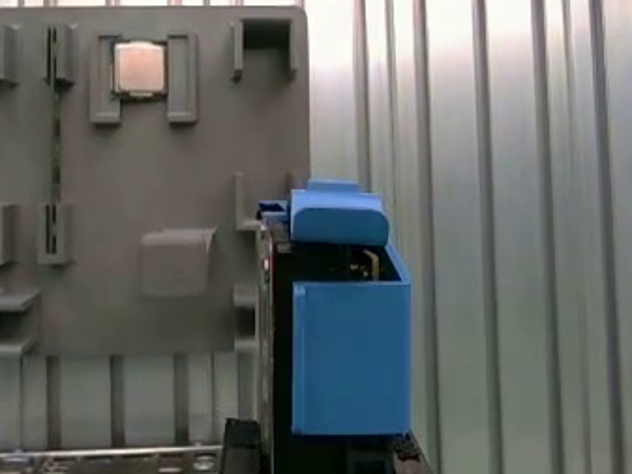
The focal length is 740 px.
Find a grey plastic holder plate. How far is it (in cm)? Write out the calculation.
Location: (139, 126)
Opposite edges: (143, 8), (143, 353)
Size in pixels = 353 − 8 = 345 px
Real size ≈ 21.4 cm
Depth = focal length × real size / size in pixels = 740 × 21.4 / 345 = 45.9 cm
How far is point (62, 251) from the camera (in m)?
0.433
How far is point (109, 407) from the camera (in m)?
0.456
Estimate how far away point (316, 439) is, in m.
0.129
